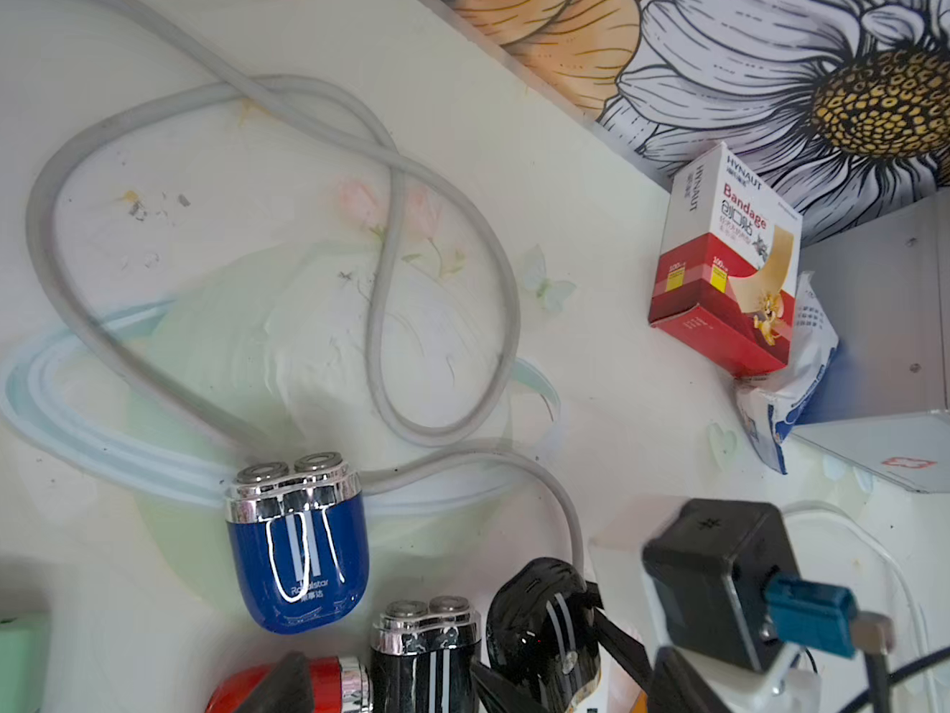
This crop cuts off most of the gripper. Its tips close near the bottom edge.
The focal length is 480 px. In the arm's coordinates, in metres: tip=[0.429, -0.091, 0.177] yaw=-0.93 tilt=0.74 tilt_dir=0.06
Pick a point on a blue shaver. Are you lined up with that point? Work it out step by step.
Blue shaver: pixel (298, 546)
Going straight down, the gripper lands at: (349, 567)
Gap right in the image ≈ -0.021 m
Gap up in the image ≈ 0.010 m
Image right, in the arm's axes = (cos(yaw), sin(yaw)) = (cos(-0.93), sin(-0.93)) = (0.598, -0.802)
Image up, in the arm's axes = (-sin(yaw), cos(yaw)) = (0.802, 0.598)
Move = gap right · image right + gap up · image up = -0.021 · (0.598, -0.802) + 0.010 · (0.802, 0.598) = (-0.005, 0.023) m
Goal = tip + move = (0.429, -0.091) + (-0.005, 0.023) = (0.424, -0.068) m
Distance to move = √((-0.005)² + 0.023²) = 0.024 m
Lined up (within 0.02 m)? 0.024 ≥ 0.02, so no
